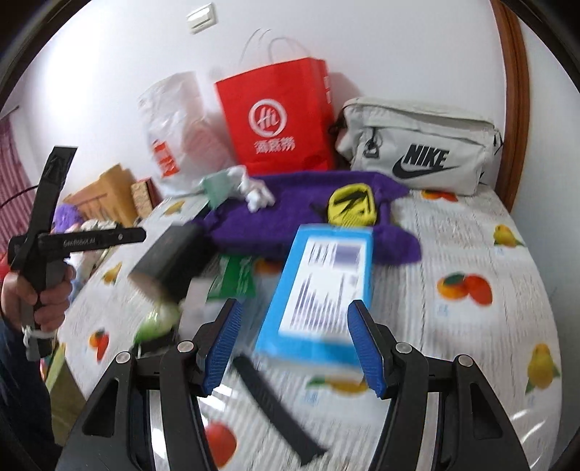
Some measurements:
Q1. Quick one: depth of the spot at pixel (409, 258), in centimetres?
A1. 27.0 cm

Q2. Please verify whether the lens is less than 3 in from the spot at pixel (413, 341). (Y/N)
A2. N

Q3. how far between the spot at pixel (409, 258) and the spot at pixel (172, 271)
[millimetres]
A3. 316 mm

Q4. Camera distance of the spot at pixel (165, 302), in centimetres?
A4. 25.7 cm

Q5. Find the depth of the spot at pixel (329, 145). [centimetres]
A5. 44.8 cm

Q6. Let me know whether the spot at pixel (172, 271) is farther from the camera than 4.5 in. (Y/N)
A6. Y

